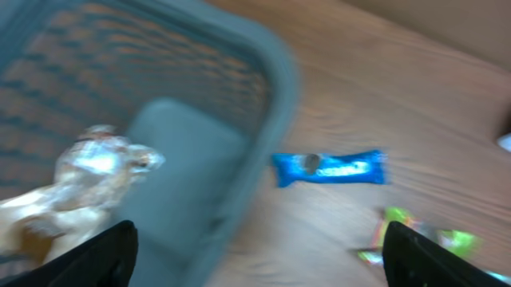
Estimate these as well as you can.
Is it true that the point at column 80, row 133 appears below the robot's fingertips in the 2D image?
No.
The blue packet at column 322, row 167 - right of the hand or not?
Yes.
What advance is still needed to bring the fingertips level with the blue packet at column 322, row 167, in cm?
30.9
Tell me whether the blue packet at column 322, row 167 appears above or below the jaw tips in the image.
Above.
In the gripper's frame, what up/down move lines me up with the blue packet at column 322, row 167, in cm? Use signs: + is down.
15.8
